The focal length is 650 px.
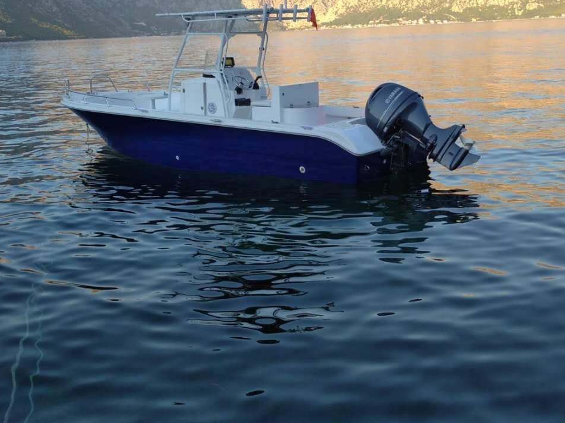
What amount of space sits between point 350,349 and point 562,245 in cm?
498

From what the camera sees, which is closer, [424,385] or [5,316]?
[424,385]

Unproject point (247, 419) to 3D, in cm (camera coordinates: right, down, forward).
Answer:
(-32, 191, 610)

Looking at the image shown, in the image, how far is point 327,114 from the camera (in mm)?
17211

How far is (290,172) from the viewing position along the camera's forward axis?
15.4m

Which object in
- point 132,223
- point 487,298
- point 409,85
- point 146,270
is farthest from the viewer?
point 409,85

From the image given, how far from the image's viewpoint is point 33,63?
256 feet

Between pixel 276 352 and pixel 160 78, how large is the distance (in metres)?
41.4

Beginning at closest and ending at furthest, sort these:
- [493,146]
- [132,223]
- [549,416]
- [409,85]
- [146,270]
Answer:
[549,416] < [146,270] < [132,223] < [493,146] < [409,85]

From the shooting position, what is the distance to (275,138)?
591 inches

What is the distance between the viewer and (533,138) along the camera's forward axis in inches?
790

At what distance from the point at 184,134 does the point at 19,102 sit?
2314 cm

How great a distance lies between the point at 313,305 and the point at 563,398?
11.4 feet

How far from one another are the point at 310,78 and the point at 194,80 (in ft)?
91.3

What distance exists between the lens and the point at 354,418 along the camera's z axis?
5.99 m

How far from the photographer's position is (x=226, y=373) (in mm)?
7011

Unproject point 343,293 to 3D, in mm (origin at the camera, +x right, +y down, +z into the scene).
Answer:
(853, 1140, 9138)

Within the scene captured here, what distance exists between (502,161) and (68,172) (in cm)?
1188

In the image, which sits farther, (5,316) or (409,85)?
(409,85)

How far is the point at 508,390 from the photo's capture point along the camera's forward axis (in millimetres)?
6356

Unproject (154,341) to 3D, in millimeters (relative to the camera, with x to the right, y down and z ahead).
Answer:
(-1524, 1539, 7883)

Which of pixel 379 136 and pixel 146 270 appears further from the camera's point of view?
pixel 379 136

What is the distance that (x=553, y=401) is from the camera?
240 inches
